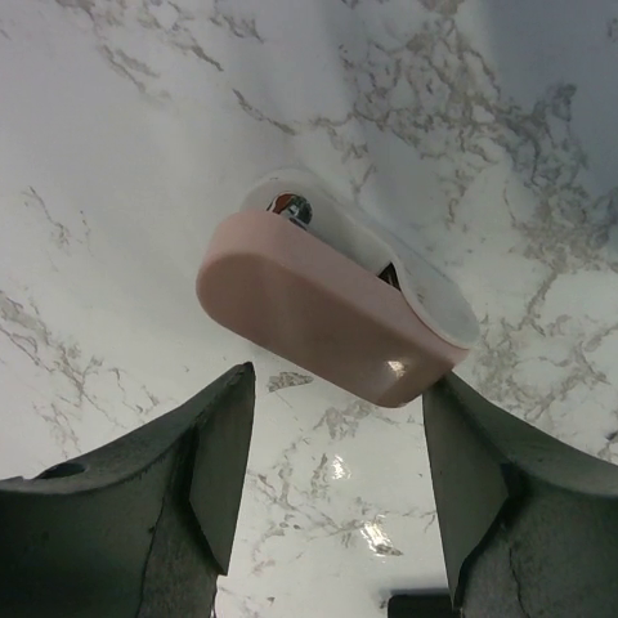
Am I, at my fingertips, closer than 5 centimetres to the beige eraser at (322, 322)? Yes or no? yes
